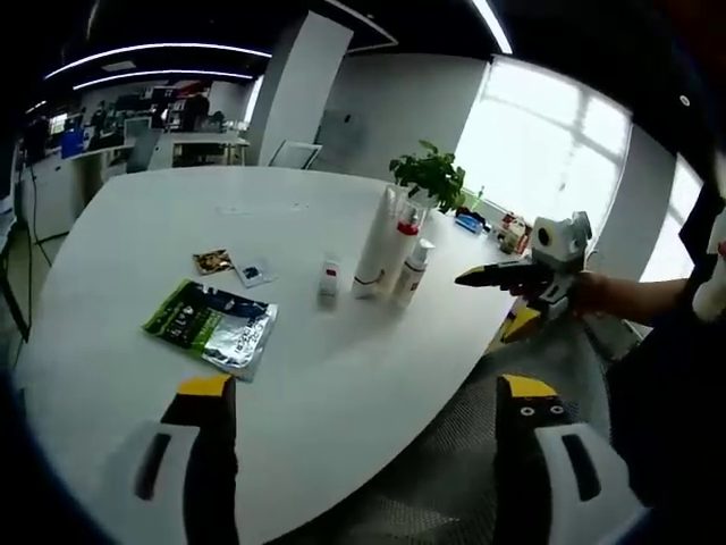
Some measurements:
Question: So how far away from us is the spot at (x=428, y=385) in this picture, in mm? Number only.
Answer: 280

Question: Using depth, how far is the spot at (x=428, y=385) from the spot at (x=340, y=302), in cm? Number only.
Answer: 18.1

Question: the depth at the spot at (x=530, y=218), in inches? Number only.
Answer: 77.4

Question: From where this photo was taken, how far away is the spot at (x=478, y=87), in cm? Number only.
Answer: 189.2

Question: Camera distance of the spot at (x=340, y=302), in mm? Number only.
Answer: 371

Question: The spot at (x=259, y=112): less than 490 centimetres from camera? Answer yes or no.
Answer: yes

